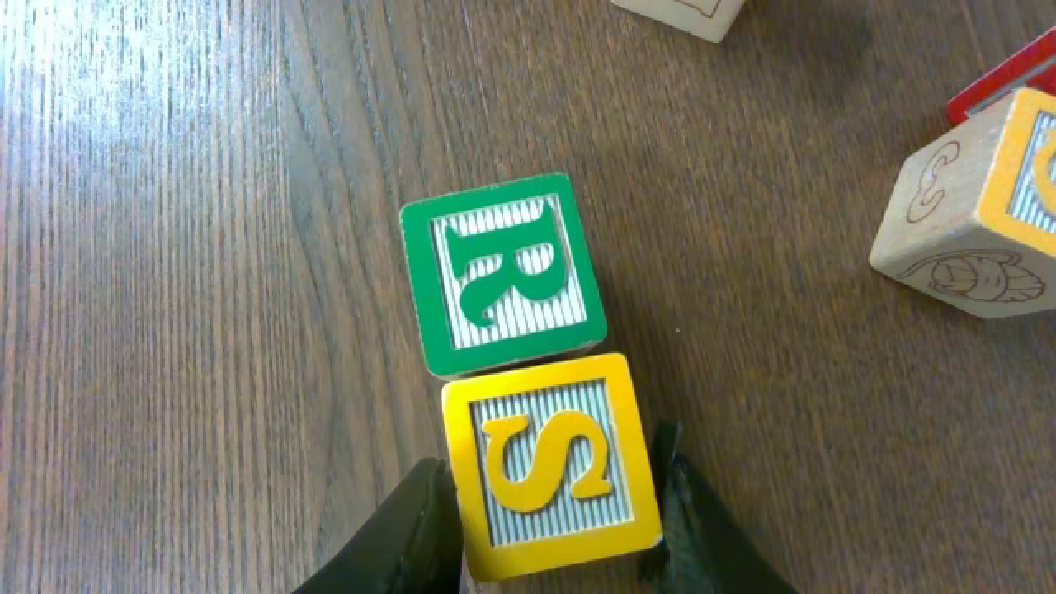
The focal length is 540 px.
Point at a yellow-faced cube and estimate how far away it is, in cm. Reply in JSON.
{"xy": [982, 208], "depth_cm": 9.3}
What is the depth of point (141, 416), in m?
0.115
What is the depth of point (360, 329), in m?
0.119
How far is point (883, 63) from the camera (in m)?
0.133
